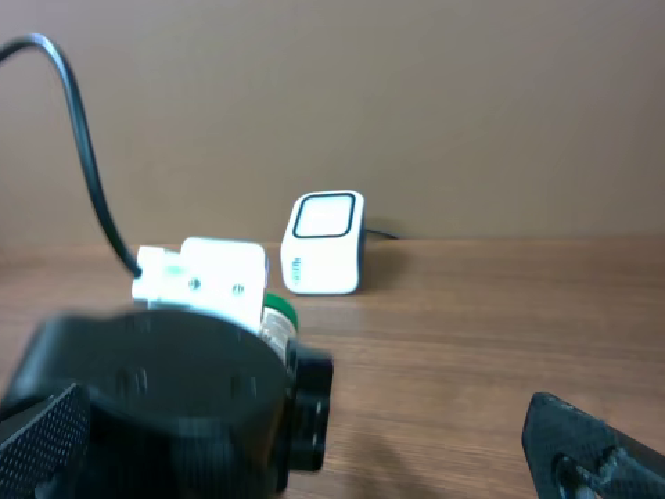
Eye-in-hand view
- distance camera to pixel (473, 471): 29.2 cm
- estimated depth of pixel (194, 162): 66.5 cm
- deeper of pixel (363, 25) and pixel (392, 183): Pixel (392, 183)
